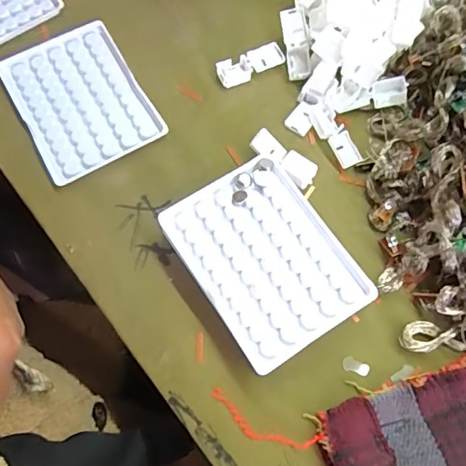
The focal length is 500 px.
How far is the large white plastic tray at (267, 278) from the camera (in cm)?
34.5
